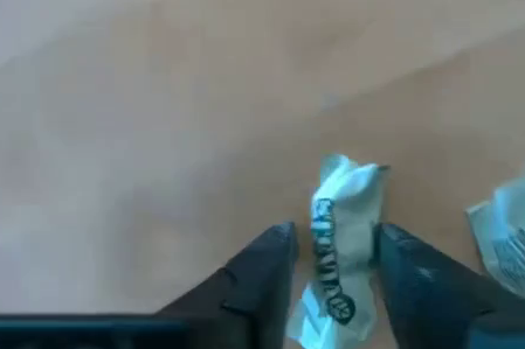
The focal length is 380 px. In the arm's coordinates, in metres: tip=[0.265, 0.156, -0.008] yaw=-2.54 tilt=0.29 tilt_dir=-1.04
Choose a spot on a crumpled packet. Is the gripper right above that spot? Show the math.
Crumpled packet: at (337, 253)
Spot straight below the gripper: (339, 242)
Offset right in the picture ≈ -0.002 m
Offset up in the picture ≈ -0.001 m
Picture right, in the arm's axes = (cos(yaw), sin(yaw)) = (cos(-2.54), sin(-2.54)) = (-0.824, -0.566)
Picture up, in the arm's axes = (-sin(yaw), cos(yaw)) = (0.566, -0.824)
Move = offset right × picture right + offset up × picture up = -0.002 × (-0.824, -0.566) + (-0.001) × (0.566, -0.824) = (0.001, 0.002) m
New position = tip + move = (0.265, 0.156) + (0.001, 0.002) = (0.266, 0.158) m
Length of the move = √(0.001² + 0.002²) = 0.002 m
Lined up (within 0.02 m)? 0.002 < 0.02, so yes
